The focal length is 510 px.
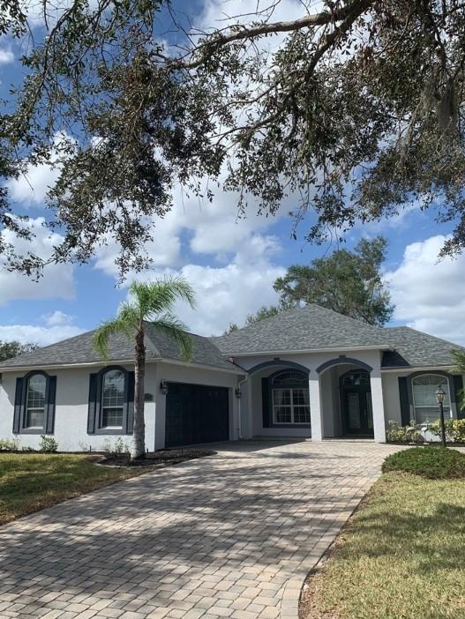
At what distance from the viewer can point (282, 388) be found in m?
22.3

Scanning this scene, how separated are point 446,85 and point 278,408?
688 inches

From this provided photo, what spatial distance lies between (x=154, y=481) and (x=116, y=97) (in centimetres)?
754

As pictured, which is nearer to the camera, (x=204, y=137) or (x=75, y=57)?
(x=75, y=57)

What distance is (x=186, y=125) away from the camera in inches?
319

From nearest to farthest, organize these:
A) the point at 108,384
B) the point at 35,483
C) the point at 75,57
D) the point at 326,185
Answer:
1. the point at 75,57
2. the point at 326,185
3. the point at 35,483
4. the point at 108,384

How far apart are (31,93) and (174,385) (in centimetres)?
1184

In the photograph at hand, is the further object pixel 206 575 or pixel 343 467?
pixel 343 467

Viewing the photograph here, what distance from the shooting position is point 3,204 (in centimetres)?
1153

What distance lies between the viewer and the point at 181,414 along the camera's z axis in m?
17.6

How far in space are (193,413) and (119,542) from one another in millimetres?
11836

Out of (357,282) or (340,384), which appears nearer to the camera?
(340,384)

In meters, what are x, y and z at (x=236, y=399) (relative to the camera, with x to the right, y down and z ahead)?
(0.15, 3.78, 21.24)

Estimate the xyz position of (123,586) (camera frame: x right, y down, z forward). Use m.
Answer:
(-1.09, 2.78, 5.08)

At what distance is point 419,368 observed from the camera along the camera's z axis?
18865 mm

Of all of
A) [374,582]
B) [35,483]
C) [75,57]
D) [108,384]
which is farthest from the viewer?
[108,384]

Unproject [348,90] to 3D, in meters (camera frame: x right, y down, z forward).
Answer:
(1.81, -3.41, 7.91)

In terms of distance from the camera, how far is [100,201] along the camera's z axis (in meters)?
7.60

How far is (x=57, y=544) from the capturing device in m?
6.56

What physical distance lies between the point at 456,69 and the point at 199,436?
14713 mm

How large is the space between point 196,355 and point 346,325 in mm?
6805

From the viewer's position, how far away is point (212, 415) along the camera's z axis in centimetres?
1961

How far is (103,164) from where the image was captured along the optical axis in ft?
24.4
